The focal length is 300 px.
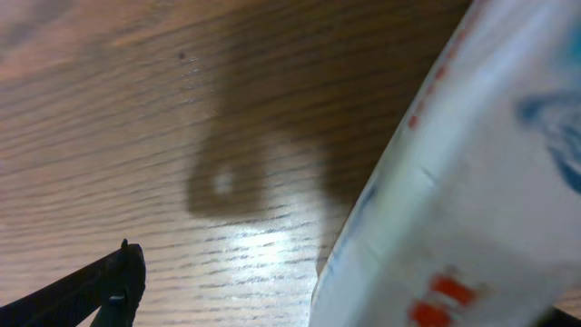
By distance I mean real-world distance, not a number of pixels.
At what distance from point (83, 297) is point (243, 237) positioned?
52mm

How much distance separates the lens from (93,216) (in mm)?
125

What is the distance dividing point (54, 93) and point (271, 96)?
0.287 feet

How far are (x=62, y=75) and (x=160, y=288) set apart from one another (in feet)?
0.308

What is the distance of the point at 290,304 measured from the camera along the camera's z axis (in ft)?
0.371

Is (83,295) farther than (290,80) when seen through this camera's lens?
No

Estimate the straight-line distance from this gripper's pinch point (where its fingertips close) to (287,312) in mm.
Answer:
31

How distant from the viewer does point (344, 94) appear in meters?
0.088

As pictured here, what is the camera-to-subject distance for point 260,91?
9.4cm

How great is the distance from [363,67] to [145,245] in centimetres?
10.9

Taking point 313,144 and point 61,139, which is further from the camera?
point 61,139

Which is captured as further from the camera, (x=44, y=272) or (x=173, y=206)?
(x=44, y=272)

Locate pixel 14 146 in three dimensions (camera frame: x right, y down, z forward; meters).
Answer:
(-0.118, -0.007, 0.126)

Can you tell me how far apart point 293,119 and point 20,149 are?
0.121 metres

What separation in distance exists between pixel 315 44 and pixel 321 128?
0.025m

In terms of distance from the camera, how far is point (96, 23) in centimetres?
10.1

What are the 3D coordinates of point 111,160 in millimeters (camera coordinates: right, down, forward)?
(-70, -1, 115)

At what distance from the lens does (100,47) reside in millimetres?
103

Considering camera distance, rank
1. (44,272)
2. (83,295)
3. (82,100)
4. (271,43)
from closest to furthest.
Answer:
(83,295) → (271,43) → (82,100) → (44,272)

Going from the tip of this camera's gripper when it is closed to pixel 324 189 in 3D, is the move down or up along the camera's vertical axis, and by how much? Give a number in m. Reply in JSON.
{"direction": "up", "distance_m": 0.026}

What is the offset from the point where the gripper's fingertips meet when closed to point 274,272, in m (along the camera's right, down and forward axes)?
(-0.005, 0.007, 0.016)

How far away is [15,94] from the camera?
11.8cm

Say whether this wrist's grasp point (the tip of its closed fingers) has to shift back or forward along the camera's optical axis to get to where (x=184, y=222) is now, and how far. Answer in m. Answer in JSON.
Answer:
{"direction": "forward", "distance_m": 0.020}

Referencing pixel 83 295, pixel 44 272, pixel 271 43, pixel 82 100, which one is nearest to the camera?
pixel 83 295

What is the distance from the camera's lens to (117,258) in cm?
8.2

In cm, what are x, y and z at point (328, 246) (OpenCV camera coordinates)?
(1.4, 3.0, 10.3)

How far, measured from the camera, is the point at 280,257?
0.357 feet
